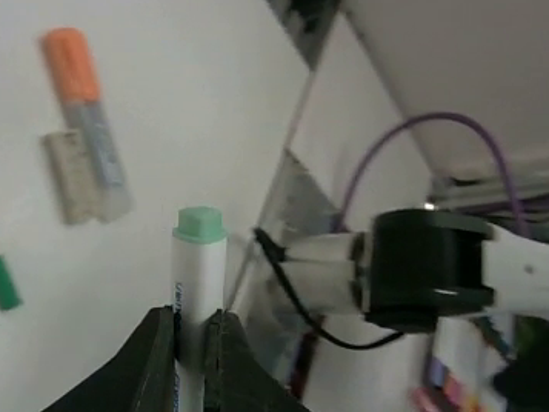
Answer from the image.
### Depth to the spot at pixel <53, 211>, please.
34.5 centimeters

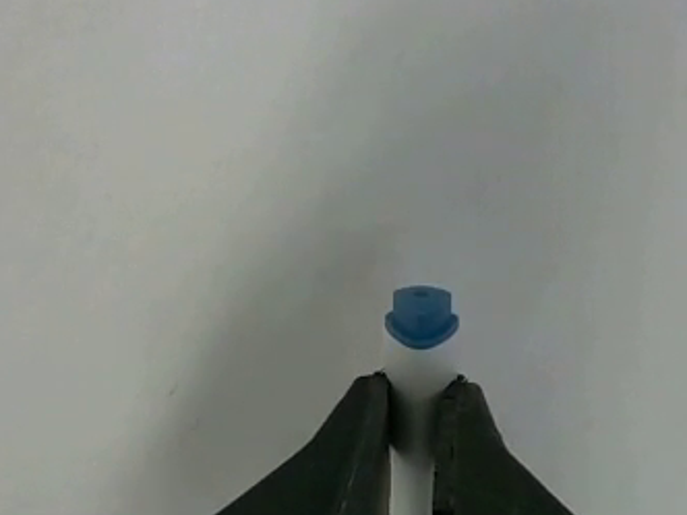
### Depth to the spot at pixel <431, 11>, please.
14.7 centimeters

